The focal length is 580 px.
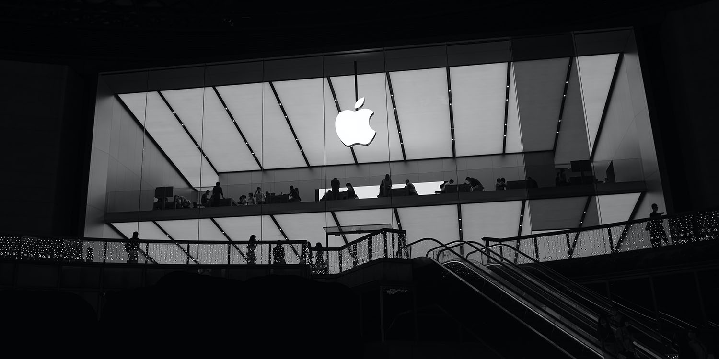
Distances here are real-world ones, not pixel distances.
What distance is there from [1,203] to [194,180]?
7.05 metres

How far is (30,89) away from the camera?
21.4 metres

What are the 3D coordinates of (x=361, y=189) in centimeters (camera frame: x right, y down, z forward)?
(7, 41, 2316)

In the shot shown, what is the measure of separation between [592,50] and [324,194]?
11938mm

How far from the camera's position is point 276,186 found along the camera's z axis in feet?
78.5

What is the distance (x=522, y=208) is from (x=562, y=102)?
4483mm

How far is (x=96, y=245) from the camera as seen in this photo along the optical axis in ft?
52.6

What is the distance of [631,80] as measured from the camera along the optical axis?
21.3m

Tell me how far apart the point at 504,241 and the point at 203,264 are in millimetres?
9537

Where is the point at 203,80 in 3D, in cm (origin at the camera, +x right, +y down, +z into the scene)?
(-656, -419, 2430)

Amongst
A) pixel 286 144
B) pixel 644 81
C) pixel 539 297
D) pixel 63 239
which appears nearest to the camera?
pixel 539 297

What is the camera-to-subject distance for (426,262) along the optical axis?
1472 cm

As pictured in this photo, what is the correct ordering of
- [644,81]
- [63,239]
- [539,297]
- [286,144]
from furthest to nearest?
[286,144] → [644,81] → [63,239] → [539,297]

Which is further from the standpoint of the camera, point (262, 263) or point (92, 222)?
point (92, 222)

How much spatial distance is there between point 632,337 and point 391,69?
55.6 feet

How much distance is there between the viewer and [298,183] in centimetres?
2398

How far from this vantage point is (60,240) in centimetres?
1584

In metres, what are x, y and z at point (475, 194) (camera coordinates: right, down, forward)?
(4.50, 0.57, 22.33)

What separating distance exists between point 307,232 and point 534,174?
29.7ft

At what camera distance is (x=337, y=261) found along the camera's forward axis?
17578mm

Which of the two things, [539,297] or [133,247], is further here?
[133,247]

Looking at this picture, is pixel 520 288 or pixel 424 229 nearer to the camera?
pixel 520 288

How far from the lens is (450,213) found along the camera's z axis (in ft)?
74.6
